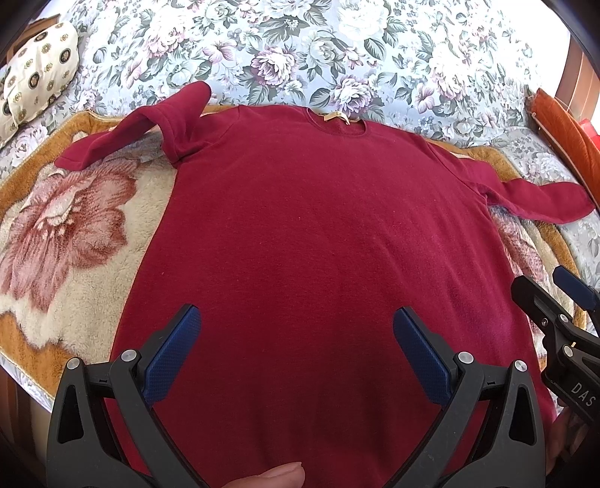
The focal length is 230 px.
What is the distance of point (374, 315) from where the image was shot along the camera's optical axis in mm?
132

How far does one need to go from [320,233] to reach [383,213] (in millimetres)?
64

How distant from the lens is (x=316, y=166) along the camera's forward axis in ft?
0.73

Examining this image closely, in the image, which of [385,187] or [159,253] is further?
[385,187]

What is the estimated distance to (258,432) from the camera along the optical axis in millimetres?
90

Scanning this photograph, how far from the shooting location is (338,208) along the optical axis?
0.18m

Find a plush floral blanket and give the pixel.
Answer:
(71, 233)

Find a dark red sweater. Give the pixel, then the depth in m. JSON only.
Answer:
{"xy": [319, 233], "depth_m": 0.166}

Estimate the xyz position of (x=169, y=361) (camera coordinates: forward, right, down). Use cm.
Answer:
(7.5, -5.1, 4.7)

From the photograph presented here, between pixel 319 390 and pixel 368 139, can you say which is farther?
pixel 368 139

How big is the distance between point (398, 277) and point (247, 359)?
0.11 m

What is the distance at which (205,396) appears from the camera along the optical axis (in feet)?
0.32

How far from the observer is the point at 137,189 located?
187mm

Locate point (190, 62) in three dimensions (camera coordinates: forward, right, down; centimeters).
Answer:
(29.3, -19.7, -33.7)

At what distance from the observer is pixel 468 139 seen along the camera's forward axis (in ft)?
1.25

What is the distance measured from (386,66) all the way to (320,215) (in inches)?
14.72

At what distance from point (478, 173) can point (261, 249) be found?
1.166 feet

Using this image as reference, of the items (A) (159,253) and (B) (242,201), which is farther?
(B) (242,201)

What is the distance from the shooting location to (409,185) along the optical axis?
22.7cm
